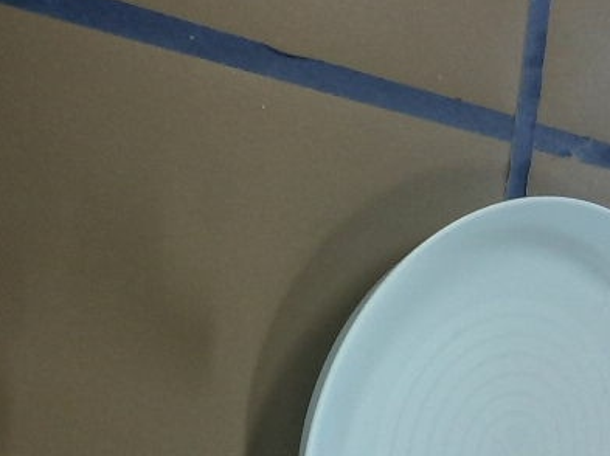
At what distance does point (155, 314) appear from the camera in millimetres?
206

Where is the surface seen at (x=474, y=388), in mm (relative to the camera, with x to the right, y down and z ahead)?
(59, 56, 251)

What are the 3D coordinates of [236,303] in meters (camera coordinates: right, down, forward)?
(-0.021, 0.023, 0.217)

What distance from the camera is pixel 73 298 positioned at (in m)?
0.196

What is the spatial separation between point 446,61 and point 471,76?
0.011 m

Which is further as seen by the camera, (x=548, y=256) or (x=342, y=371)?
(x=548, y=256)

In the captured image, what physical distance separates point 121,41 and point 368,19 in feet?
0.266

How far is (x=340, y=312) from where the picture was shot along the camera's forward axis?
23.2cm

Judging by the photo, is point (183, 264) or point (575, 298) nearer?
point (183, 264)

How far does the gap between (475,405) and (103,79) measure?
163 mm

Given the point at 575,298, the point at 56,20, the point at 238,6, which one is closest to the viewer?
the point at 56,20

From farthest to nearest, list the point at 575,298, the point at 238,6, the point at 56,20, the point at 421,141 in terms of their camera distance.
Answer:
1. the point at 575,298
2. the point at 421,141
3. the point at 238,6
4. the point at 56,20

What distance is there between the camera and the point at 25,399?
19.1 cm

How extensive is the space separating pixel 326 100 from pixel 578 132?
0.350ft

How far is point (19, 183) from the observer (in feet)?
0.625

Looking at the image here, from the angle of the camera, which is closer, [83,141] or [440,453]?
[83,141]

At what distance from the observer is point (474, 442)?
252 millimetres

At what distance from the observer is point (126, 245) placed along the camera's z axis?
20.3cm

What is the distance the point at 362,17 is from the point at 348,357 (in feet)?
0.357

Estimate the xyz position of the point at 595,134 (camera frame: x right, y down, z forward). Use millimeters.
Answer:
(111, -36, 279)

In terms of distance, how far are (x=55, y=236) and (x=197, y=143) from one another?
0.048 m

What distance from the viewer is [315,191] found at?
22.8 centimetres

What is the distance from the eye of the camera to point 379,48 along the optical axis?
238mm
